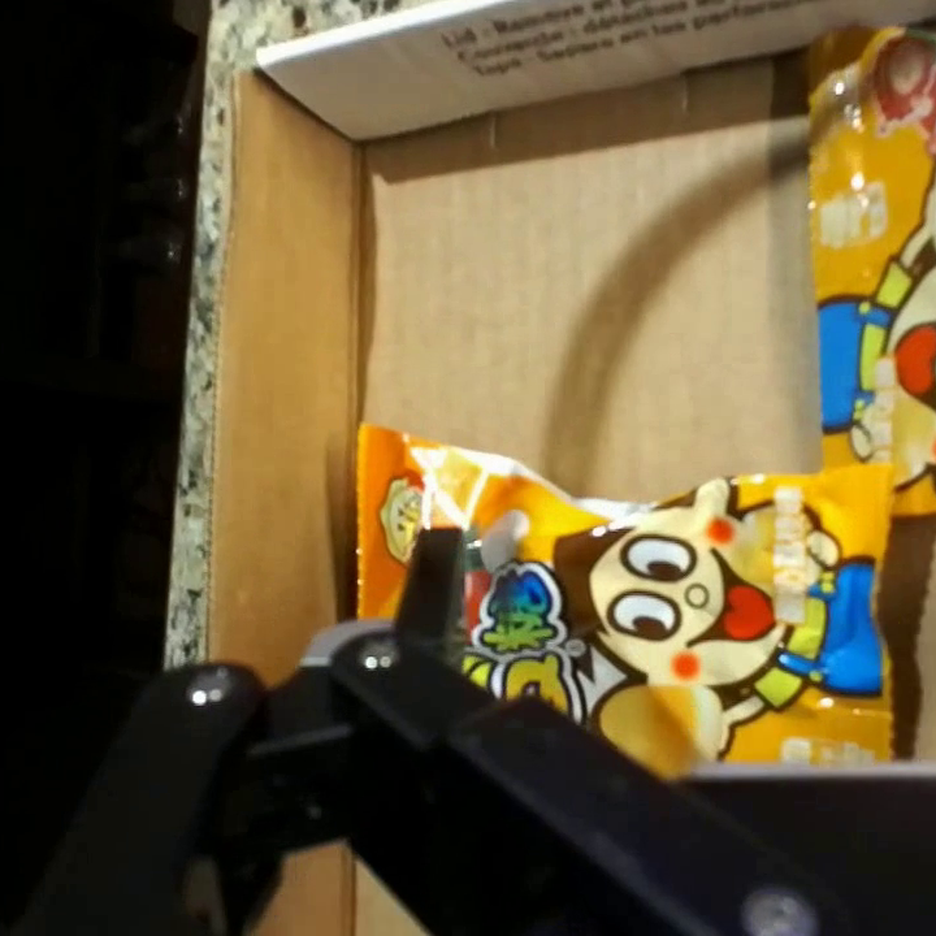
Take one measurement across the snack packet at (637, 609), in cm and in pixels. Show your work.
Physical size ≈ 10.8 cm
Edge pixels: (359, 588), (873, 628)
Size in pixels = √((873 - 359)² + (628 - 588)²) = 516 px
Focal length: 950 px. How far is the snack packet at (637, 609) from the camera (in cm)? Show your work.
Depth = focal length · physical size / size in pixels = 950 · 10.8 / 516 = 19.9 cm
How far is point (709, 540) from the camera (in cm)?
18.5
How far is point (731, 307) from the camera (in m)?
0.188
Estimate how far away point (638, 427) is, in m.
0.195
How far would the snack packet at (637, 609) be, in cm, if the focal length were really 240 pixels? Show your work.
Depth = focal length · physical size / size in pixels = 240 · 10.8 / 516 = 5.0 cm
